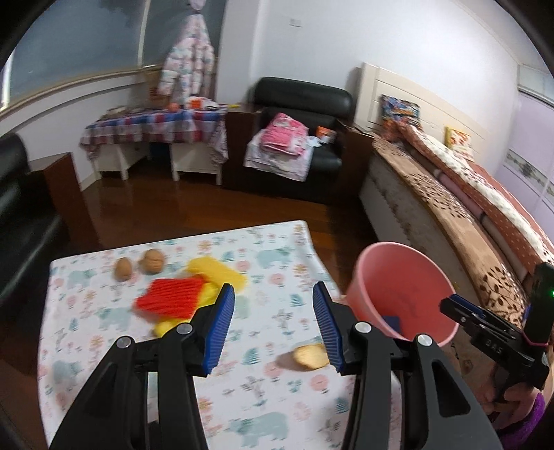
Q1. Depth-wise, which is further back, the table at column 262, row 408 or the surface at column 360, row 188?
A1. the surface at column 360, row 188

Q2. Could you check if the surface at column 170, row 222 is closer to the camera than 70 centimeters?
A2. no

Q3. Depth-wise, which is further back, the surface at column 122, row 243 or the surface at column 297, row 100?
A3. the surface at column 297, row 100

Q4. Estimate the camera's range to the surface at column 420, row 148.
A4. about 101.6 centimeters

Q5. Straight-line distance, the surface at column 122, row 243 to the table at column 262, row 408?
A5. about 114.7 centimeters

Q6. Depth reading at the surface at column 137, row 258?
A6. about 30.3 centimeters

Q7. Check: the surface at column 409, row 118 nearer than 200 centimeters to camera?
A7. yes

